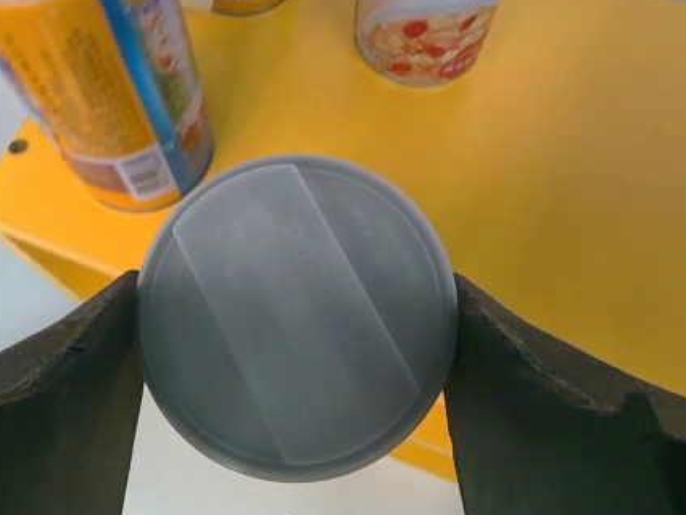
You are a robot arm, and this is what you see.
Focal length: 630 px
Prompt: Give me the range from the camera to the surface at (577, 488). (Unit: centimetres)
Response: 7.8 centimetres

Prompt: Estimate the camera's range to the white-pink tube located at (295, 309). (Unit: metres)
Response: 0.125 metres

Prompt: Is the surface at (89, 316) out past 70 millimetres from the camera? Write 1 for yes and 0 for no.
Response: 1

